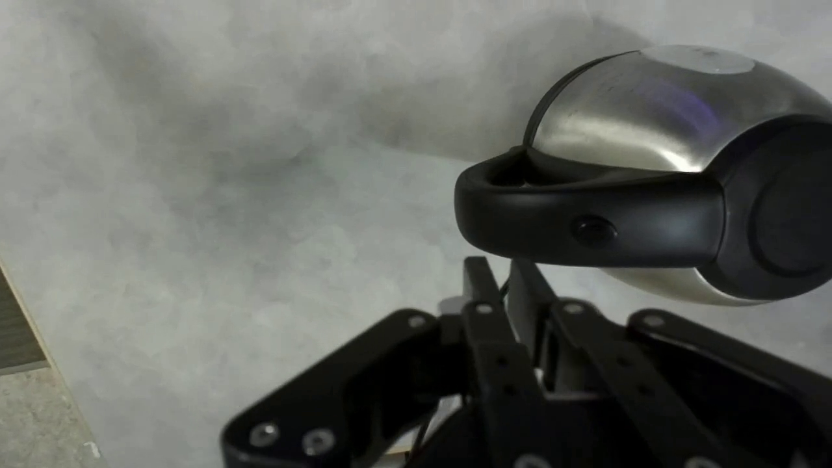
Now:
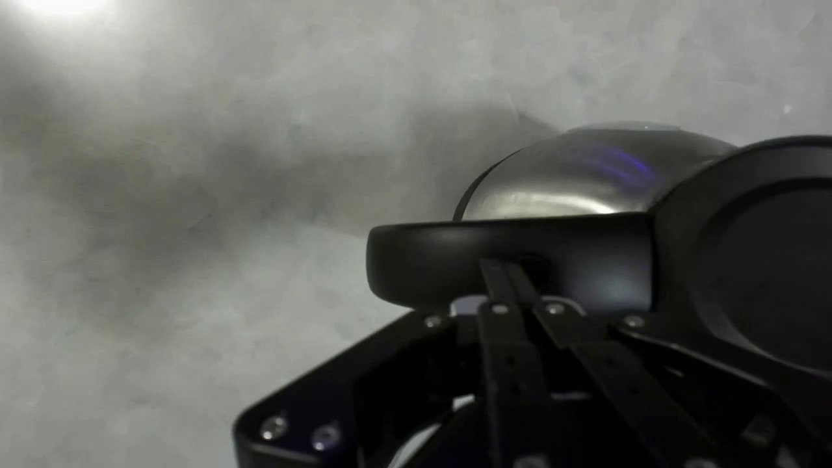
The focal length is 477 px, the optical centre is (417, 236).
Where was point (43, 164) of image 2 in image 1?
[164, 113]
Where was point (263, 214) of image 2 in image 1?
[352, 142]
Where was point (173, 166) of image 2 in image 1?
[270, 105]
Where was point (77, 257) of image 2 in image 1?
[206, 190]
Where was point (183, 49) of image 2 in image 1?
out of view
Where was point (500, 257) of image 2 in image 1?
moved
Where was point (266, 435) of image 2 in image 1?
on the gripper
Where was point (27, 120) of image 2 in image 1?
[143, 75]
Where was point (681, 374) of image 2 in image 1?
on the gripper
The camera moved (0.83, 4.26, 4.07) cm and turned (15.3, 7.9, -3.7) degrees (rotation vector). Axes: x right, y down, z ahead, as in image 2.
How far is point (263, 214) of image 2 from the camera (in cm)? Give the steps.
Match in image 1: (352, 142)
Lens distortion: small
Without the rotation = (352, 142) rotated by (-15.3, -7.9, 3.7) degrees = (287, 264)
Parallax in y = 264 - 214 = 50 px
Pixels from centre = 264 - 236 = 28 px
Depth = (focal length * move down - pixels from centre * move ahead) / parallax = (477 * 4.26 - 28 * 4.07) / 50 = (2032.02 - 113.96) / 50 = 1918.06 / 50 = 38.4 cm
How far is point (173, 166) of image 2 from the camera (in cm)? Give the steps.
Match in image 1: (270, 105)
Lens distortion: small
Without the rotation = (270, 105) rotated by (-15.3, -7.9, 3.7) degrees = (207, 221)
Parallax in y = 221 - 166 = 55 px
Pixels from centre = 221 - 236 = -15 px
Depth = (focal length * move down - pixels from centre * move ahead) / parallax = (477 * 4.26 - (-15) * 4.07) / 55 = (2032.02 - (-61.05)) / 55 = 2093.07 / 55 = 38.1 cm
